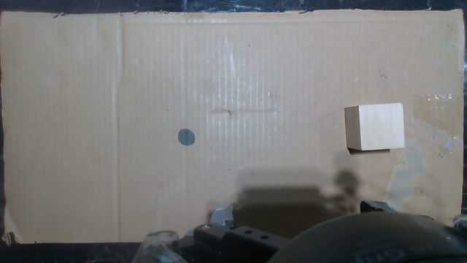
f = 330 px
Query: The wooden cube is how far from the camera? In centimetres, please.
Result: Roughly 36.9 cm.
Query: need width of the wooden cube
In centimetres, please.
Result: Roughly 6.3 cm.
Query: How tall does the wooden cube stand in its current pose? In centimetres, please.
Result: Roughly 4.9 cm.
